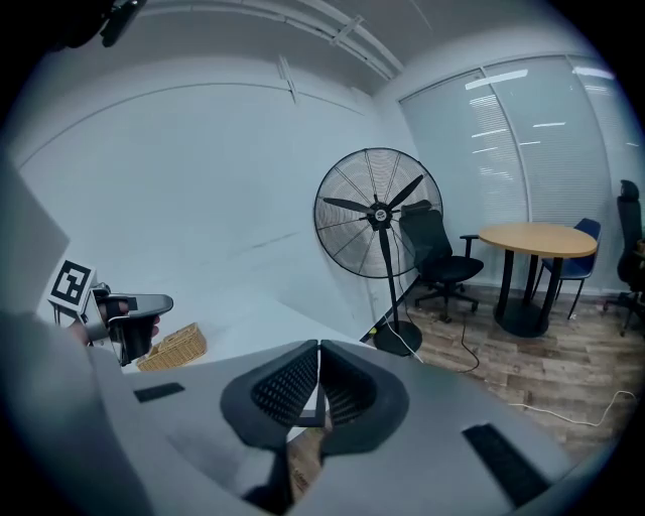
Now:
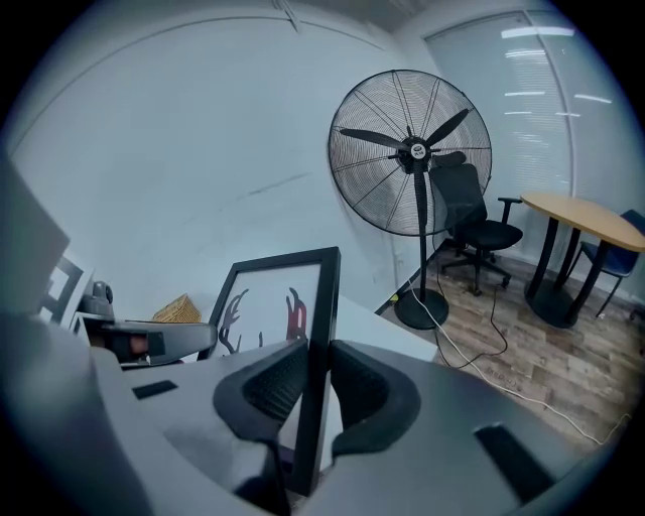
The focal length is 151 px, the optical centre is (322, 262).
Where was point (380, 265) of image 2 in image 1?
[357, 303]
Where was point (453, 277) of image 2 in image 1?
[425, 309]
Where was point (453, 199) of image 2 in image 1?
[419, 242]
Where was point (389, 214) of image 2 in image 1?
[362, 261]
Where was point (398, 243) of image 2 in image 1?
[372, 284]
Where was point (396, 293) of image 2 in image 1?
[374, 327]
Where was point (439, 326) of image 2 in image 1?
[414, 352]
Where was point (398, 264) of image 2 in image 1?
[374, 301]
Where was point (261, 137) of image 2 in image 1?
[264, 203]
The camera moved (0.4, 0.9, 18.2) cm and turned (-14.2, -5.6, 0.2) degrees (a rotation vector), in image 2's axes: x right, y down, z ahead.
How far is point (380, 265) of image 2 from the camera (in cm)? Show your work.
In image 1: (357, 303)
Lens distortion: small
Without the rotation = (357, 303) rotated by (14.2, 5.6, -0.2) degrees = (372, 265)
Disparity in x = 372 − 380 = -8 px, too small to triangulate
Depth by eye ≈ 96.3 cm
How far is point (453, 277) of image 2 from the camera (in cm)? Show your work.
In image 1: (425, 309)
Lens distortion: too large to triangulate
Depth by eye ≈ 111.2 cm
